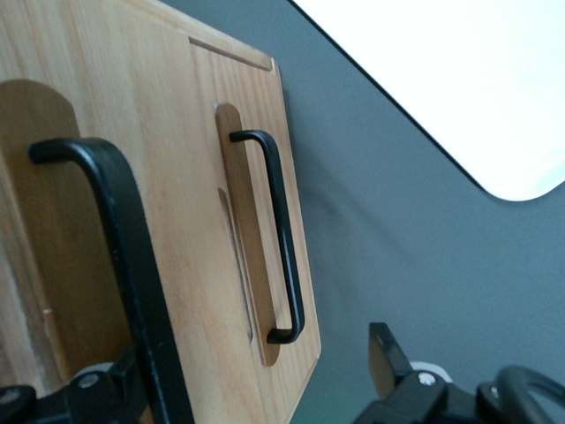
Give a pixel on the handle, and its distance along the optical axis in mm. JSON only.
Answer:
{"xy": [133, 283], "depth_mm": 106}

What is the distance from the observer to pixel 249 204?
10.19 inches

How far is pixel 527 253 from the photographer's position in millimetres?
309

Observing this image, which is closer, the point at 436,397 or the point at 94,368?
the point at 436,397

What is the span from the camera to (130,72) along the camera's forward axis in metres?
0.158

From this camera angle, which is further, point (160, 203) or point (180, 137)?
point (180, 137)

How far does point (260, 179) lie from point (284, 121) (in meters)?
0.102

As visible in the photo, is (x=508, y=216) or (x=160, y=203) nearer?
(x=160, y=203)

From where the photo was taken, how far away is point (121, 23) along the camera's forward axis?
0.156 meters

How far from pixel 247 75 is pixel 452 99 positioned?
18.2 centimetres

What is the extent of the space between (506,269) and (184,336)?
297 mm

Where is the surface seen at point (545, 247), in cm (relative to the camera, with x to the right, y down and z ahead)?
(23.2, 3.2, 30.2)

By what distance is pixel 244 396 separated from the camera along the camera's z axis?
0.739ft

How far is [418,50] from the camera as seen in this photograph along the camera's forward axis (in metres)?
0.303

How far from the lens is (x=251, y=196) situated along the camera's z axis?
0.263m

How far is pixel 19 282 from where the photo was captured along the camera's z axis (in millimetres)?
106

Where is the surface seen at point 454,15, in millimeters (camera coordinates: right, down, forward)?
(143, -168, 288)

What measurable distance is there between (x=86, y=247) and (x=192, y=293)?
0.070 meters
